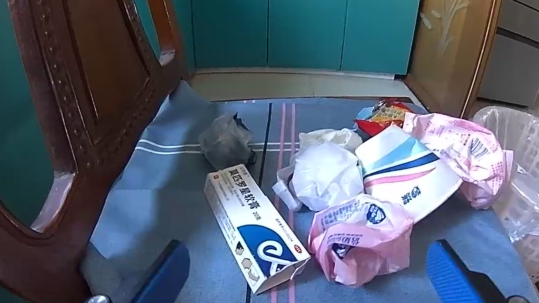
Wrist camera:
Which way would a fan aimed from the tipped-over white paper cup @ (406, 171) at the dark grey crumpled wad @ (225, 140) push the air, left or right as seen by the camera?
left
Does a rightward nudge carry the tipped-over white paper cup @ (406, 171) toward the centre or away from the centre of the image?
away from the centre
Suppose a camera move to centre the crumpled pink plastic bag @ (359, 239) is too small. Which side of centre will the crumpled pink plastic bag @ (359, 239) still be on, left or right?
right
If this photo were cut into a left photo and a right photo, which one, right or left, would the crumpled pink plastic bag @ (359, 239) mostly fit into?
right
